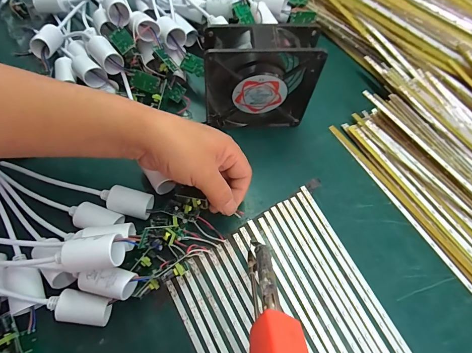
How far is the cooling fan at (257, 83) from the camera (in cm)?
34.5
